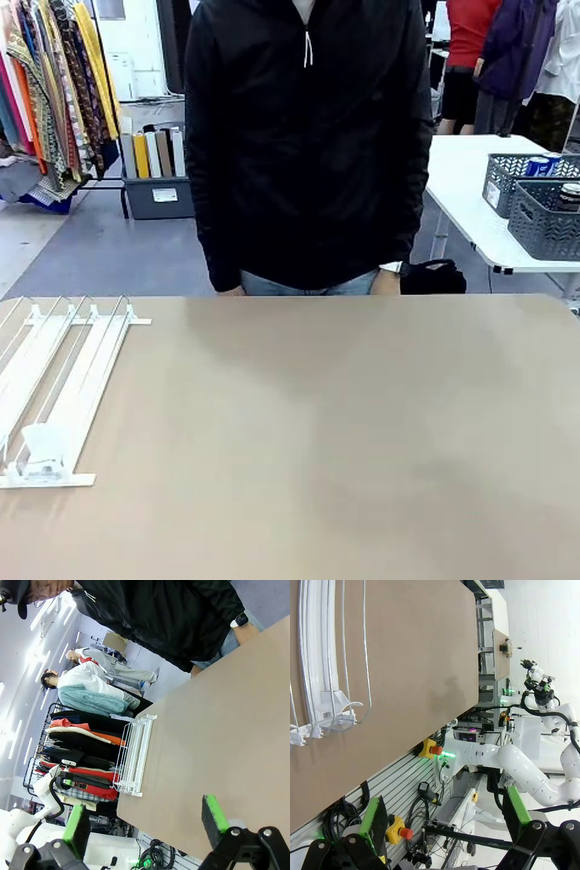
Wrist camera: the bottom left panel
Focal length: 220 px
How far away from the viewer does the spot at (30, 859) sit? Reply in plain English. Maybe 80 millimeters.
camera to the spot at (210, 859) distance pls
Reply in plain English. That's 80 millimeters.
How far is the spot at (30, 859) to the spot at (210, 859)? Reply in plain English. My estimate is 83 millimeters.
